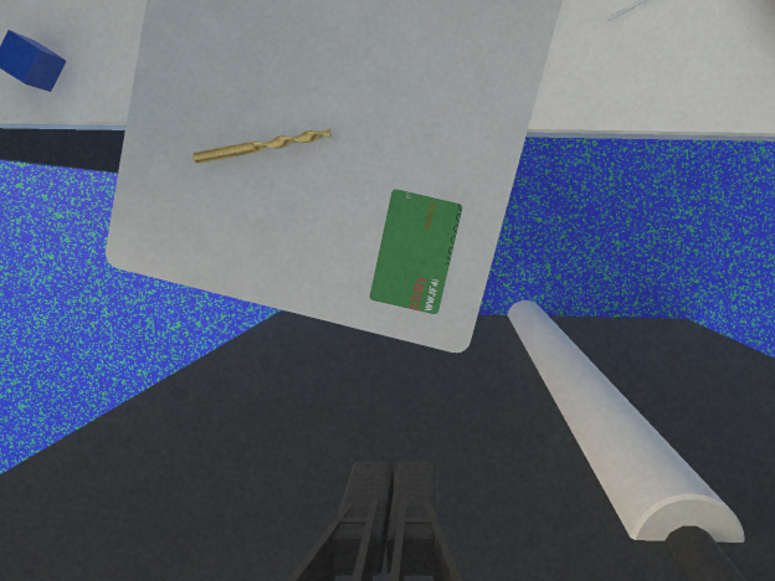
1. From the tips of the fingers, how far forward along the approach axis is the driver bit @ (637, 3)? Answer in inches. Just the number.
10.7
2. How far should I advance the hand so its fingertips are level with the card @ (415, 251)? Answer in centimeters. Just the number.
26.9
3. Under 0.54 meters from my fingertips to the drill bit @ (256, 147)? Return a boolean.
True
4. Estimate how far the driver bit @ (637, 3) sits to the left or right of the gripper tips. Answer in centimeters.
right: 15.2
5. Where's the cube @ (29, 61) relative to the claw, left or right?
left
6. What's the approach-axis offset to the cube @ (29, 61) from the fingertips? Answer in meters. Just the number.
0.256
